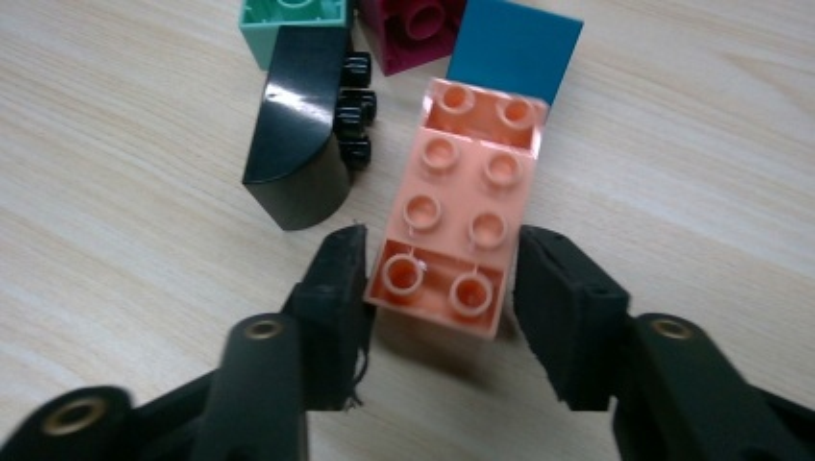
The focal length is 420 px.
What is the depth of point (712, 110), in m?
0.137
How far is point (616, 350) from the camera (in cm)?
6.8
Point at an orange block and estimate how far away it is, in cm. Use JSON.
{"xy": [456, 212], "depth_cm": 9.1}
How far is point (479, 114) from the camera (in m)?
0.098
